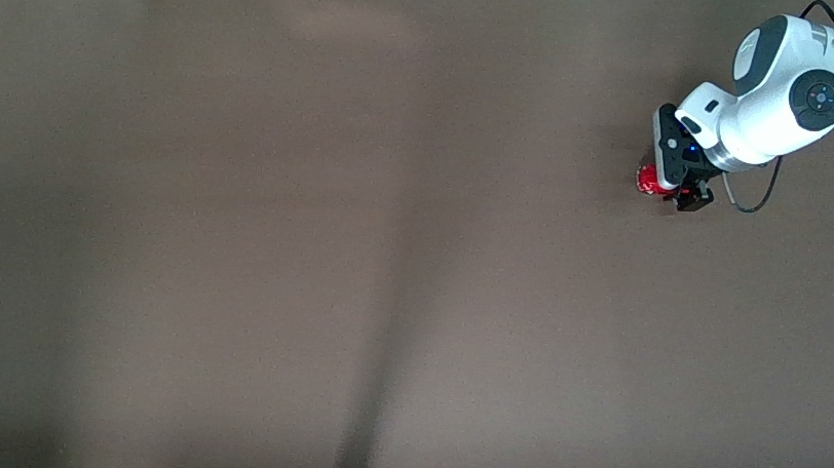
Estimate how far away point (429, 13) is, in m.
1.22
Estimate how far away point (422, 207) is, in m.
1.10
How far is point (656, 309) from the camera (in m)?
1.05
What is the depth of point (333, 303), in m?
1.05
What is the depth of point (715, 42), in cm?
119.9
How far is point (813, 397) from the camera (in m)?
1.01
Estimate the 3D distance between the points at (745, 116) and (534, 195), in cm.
35.0
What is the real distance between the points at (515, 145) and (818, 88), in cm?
46.0
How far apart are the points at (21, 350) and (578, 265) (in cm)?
88.3
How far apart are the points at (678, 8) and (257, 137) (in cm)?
80.0
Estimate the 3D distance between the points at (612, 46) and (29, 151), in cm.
103.5
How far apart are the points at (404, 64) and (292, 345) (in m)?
0.53
